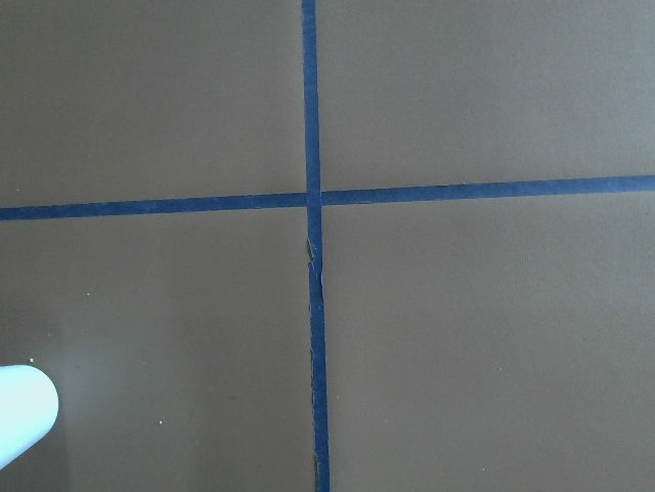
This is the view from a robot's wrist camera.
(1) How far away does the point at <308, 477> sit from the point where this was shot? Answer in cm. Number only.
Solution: 33.2
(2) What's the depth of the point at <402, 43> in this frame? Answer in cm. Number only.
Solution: 33.3
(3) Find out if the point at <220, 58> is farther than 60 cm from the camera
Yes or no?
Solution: No.
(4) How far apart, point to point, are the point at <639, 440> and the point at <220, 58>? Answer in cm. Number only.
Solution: 39.1
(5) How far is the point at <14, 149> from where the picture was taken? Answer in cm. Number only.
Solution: 35.7
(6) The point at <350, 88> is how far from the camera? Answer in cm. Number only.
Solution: 33.6
